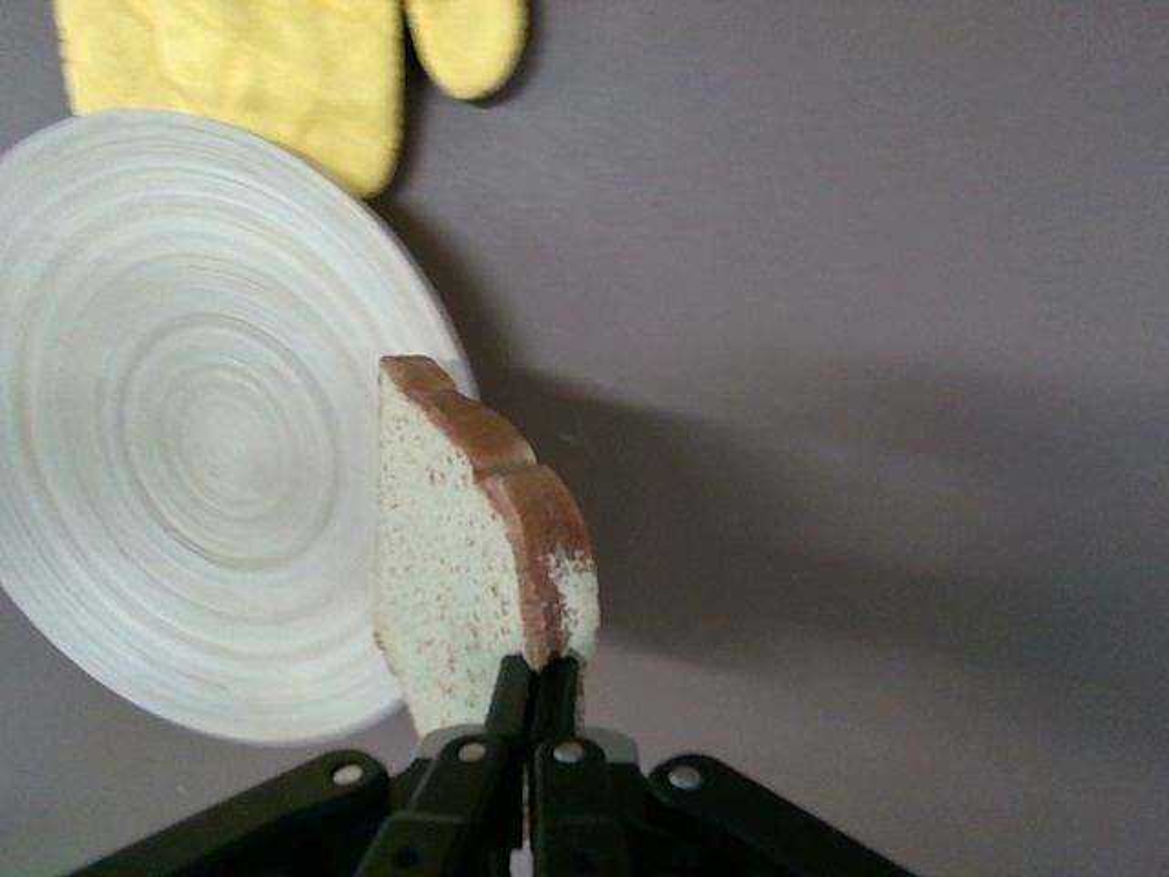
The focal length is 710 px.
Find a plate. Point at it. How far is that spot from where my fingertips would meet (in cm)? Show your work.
Where the fingertips would meet: pixel (543, 698), depth ≈ 16.4 cm
Plate: pixel (205, 302), depth ≈ 33.4 cm
Forward = object depth − fingertip depth = 33.4 − 16.4 = 17.0 cm
Right of the fingertips ≈ -17.2 cm
Down from the fingertips ≈ -12.6 cm
Straight-line distance = √(forward² + right² + down²) = √(17.0² + (-17.2)² + (-12.6)²) = 27.3 cm
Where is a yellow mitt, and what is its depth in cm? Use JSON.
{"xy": [302, 73], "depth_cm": 28.4}
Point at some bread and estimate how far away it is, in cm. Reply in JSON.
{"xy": [484, 552], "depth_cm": 15.9}
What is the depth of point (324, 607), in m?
0.346
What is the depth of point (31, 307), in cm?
34.3
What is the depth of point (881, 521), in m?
0.296
